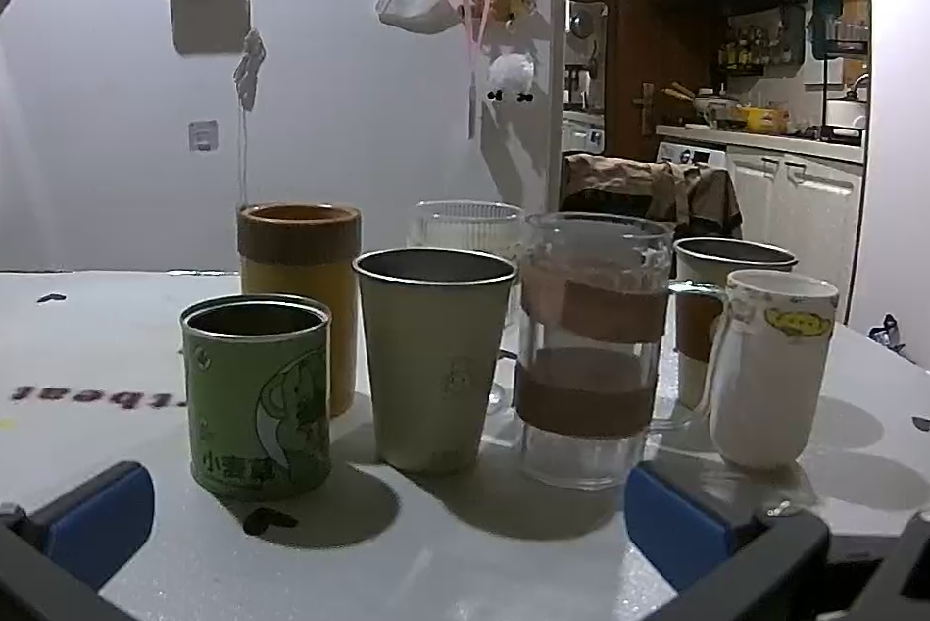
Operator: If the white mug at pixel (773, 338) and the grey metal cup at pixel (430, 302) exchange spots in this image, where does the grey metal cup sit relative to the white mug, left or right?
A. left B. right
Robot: B
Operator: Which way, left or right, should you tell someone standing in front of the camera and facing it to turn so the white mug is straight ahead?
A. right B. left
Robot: B
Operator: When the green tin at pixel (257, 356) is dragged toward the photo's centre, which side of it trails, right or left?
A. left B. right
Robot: A
